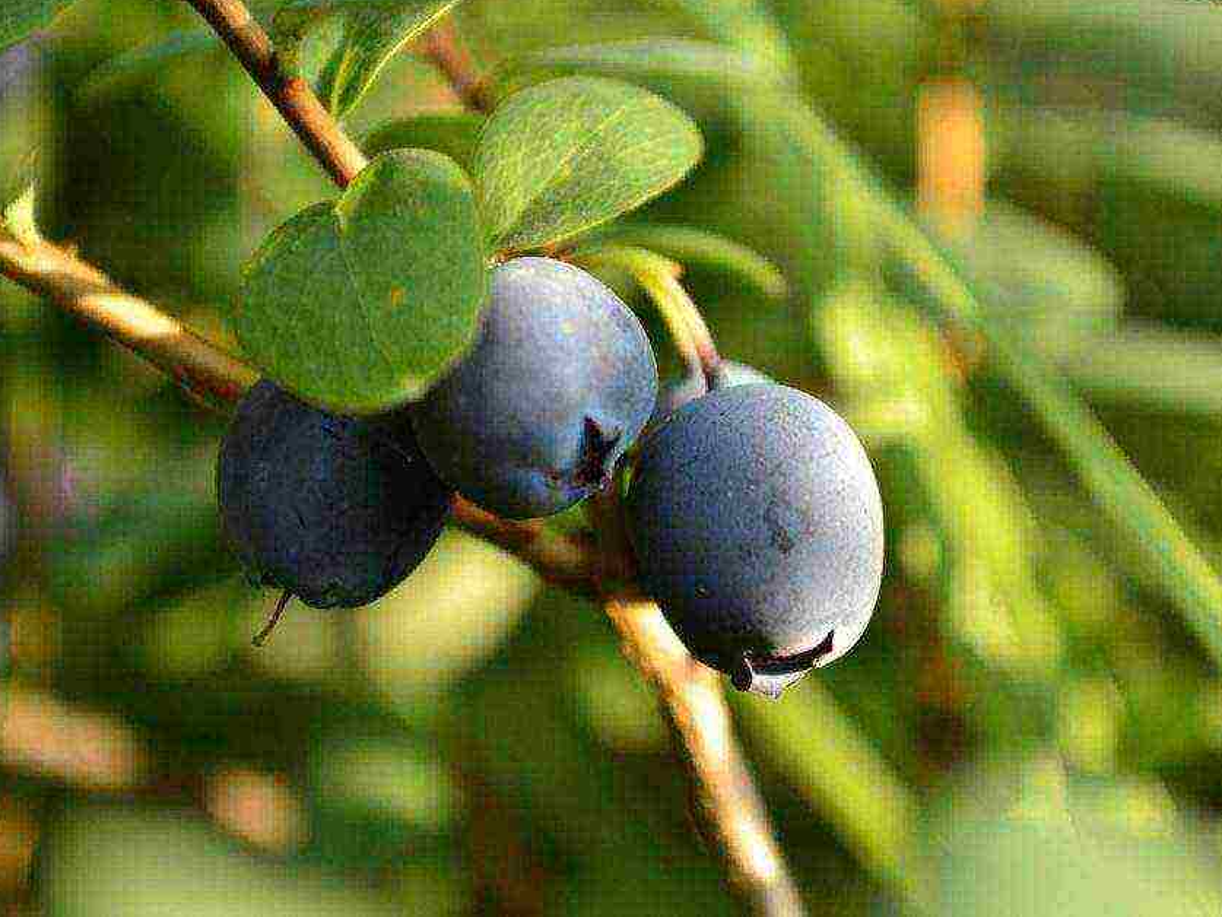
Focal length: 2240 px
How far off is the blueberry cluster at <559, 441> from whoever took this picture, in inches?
3.1 inches
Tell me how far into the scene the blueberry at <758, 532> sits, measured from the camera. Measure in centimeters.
8.3 centimeters
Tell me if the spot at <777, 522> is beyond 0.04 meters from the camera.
Yes
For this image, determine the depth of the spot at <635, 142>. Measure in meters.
0.088 meters
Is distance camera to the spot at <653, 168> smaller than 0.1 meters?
Yes
